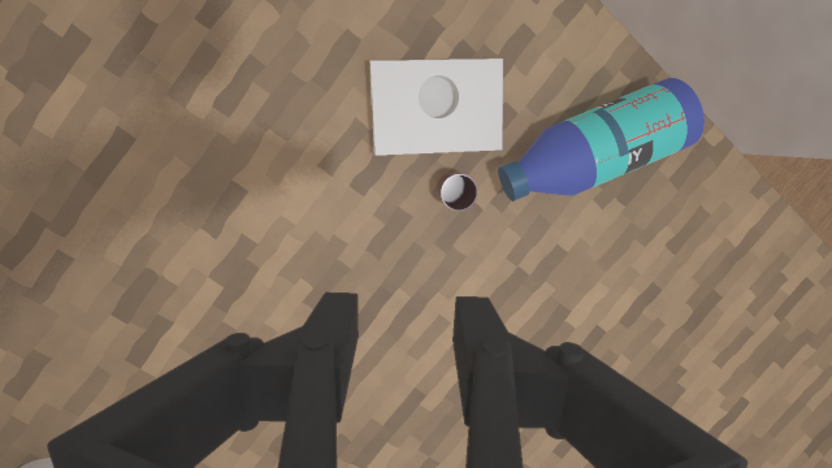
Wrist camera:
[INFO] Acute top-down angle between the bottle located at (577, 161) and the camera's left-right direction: 22°
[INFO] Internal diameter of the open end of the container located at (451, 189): 0.03 metres
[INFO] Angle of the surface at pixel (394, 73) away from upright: 90°
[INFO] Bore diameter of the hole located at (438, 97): 0.03 metres
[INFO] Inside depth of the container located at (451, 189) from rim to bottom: 0.03 metres
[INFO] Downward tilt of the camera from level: 75°
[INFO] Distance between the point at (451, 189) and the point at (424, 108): 0.07 metres
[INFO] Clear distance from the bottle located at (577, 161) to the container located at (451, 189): 0.02 metres
